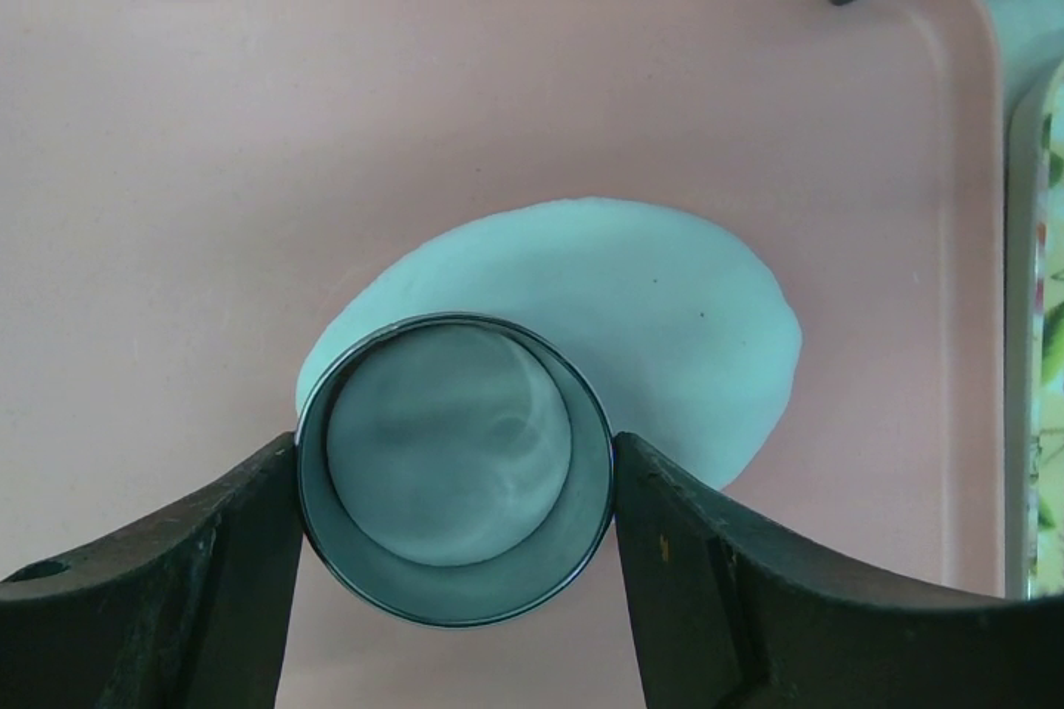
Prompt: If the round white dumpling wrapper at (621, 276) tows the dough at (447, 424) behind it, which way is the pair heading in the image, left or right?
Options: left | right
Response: right

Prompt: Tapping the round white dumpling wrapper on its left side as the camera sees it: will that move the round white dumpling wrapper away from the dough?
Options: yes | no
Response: yes

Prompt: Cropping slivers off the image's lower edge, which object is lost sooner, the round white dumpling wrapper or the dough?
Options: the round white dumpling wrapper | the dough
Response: the dough

